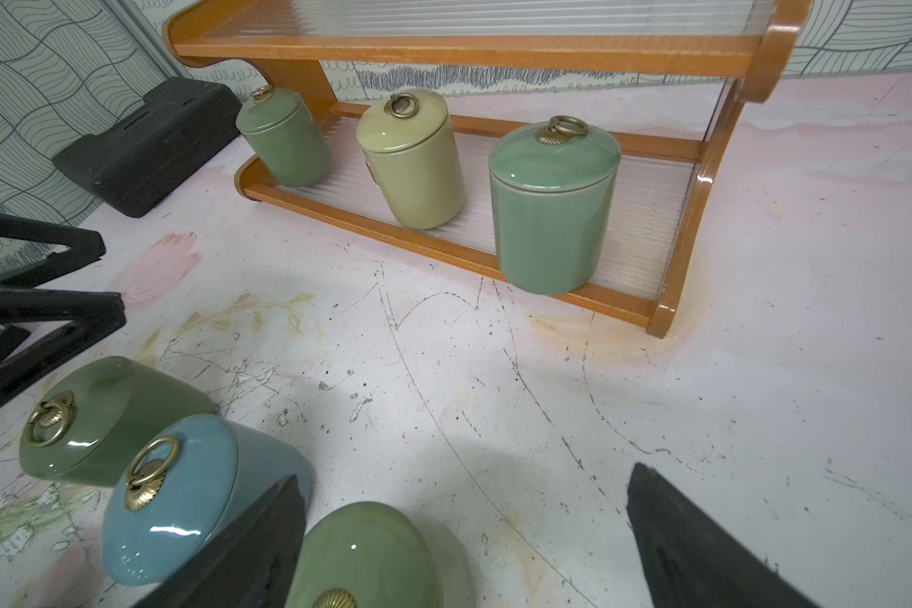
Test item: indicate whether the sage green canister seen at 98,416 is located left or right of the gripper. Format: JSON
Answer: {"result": "left"}
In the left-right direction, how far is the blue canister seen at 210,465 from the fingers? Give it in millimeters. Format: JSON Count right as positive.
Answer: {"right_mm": -133}
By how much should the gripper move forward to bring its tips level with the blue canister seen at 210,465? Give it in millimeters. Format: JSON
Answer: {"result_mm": 58}
